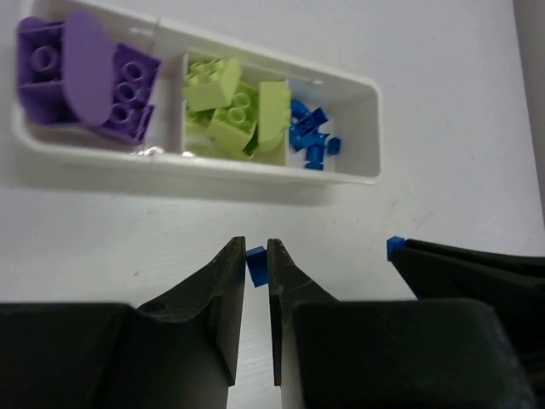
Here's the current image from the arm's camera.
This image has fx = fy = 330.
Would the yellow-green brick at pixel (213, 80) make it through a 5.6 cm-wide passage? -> Yes
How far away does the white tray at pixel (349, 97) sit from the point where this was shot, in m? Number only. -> 0.32
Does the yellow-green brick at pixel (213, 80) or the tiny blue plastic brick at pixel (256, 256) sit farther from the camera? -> yellow-green brick
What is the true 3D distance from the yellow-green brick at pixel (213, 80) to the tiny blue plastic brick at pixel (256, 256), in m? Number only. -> 0.14
